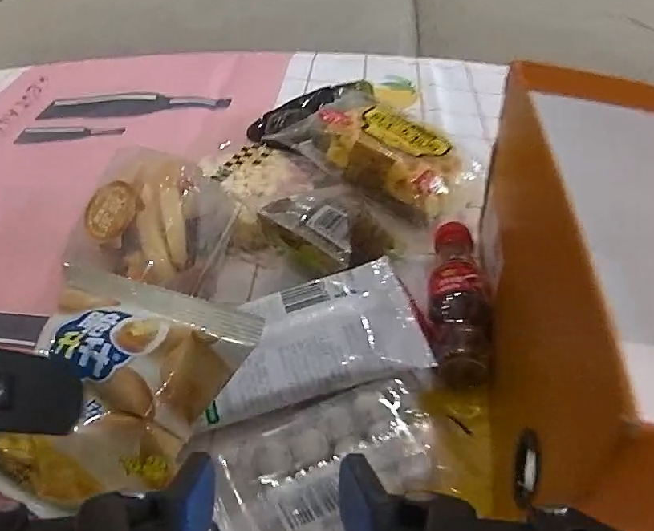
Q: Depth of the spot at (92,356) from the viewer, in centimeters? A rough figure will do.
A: Approximately 21 cm
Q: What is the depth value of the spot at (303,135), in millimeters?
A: Approximately 365 mm
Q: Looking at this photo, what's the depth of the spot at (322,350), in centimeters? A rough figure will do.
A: Approximately 26 cm
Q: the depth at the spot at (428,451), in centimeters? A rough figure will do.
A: Approximately 23 cm
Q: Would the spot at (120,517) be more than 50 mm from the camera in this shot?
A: Yes
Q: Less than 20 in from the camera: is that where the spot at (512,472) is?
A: Yes
